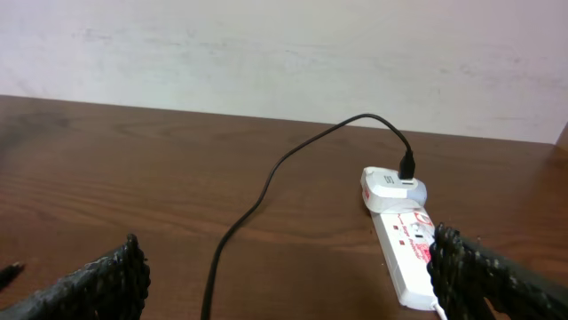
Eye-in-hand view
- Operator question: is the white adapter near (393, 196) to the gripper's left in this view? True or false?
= False
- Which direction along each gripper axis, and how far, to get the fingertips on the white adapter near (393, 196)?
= Right 12.6cm, down 10.2cm and forward 20.8cm
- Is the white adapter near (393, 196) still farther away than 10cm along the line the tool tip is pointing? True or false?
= True
